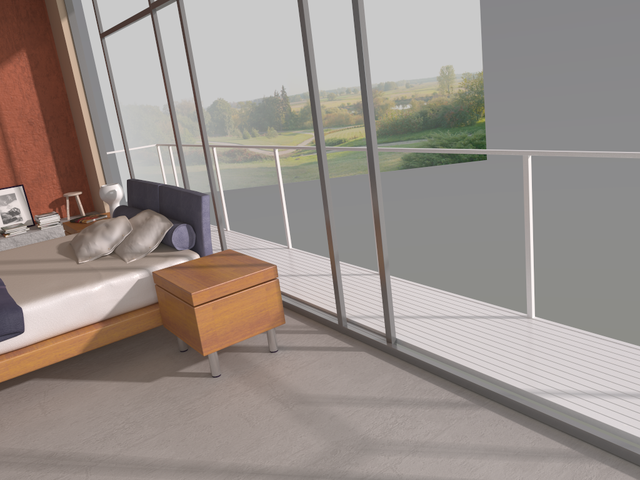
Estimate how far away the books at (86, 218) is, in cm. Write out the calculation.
Endpoints: (70, 222), (106, 214)
Real size ~ 37.7 cm
Size in pixels = sqrt((106 - 70)**2 + (222 - 214)**2) = 37 px
Focal length ~ 550 px
Distance from the camera = focal length * real size / size in pixels = 550 * 37.7 / 37 = 560.4 cm
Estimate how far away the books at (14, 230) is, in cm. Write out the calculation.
Endpoints: (0, 233), (28, 229)
Real size ~ 36.6 cm
Size in pixels = sqrt((28 - 0)**2 + (233 - 229)**2) = 28 px
Distance from the camera = focal length * real size / size in pixels = 550 * 36.6 / 28 = 718.9 cm
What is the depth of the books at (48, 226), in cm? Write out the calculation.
Endpoints: (38, 228), (62, 224)
Real size ~ 31.2 cm
Size in pixels = sqrt((62 - 38)**2 + (228 - 224)**2) = 24 px
Distance from the camera = focal length * real size / size in pixels = 550 * 31.2 / 24 = 715.0 cm
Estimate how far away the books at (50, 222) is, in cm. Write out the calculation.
Endpoints: (38, 224), (60, 221)
Real size ~ 28.8 cm
Size in pixels = sqrt((60 - 38)**2 + (224 - 221)**2) = 22 px
Distance from the camera = focal length * real size / size in pixels = 550 * 28.8 / 22 = 720.0 cm
